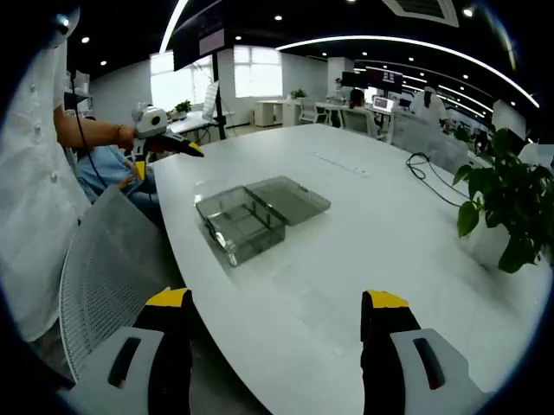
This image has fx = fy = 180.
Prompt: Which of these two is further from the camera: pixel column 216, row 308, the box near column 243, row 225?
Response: Probably the box near column 243, row 225.

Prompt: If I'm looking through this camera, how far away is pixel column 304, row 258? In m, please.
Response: Its depth is about 0.291 meters.

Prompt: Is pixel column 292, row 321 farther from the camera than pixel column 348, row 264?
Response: No.

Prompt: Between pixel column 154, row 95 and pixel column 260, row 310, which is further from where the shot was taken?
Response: The farther one is pixel column 154, row 95.

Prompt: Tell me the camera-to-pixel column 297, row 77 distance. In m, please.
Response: 4.950 meters, roughly.

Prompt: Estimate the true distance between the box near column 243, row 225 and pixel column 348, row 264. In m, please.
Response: Close to 0.210 meters.

